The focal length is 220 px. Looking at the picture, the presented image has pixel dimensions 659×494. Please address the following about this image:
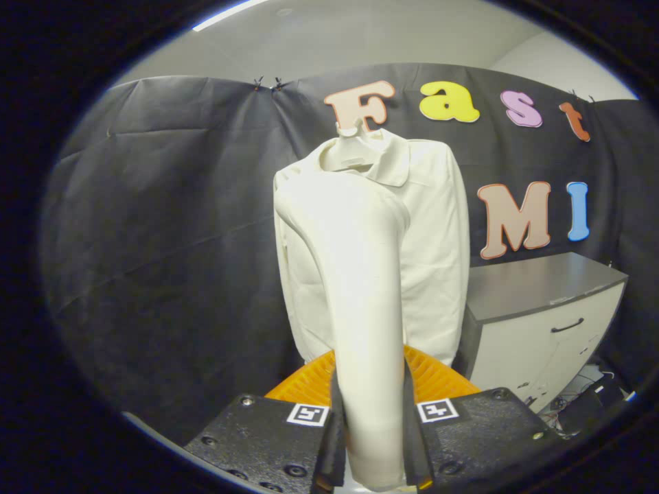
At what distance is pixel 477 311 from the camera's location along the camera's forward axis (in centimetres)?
37.4

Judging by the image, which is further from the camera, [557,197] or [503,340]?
[557,197]

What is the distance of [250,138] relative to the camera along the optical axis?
0.668 meters

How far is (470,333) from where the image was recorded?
37.3cm

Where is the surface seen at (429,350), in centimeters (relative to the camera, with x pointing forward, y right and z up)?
(39.8, 20.4, -25.7)

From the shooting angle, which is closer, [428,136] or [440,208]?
[440,208]

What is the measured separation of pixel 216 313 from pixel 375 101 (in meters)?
0.937

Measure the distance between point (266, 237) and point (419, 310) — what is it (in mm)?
490

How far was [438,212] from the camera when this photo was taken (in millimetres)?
372

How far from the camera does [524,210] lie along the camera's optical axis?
1.930 ft

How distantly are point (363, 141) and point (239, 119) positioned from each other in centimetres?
54.2

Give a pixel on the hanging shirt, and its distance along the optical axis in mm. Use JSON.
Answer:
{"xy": [434, 261], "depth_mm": 386}

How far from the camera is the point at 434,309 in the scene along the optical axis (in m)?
0.395

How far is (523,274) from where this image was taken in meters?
0.468

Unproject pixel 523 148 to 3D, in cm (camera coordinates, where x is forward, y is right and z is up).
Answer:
(53.2, 69.9, 45.6)

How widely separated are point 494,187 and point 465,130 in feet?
0.870

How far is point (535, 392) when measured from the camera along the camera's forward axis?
34.2cm

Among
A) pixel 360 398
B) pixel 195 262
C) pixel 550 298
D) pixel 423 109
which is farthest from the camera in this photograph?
pixel 423 109
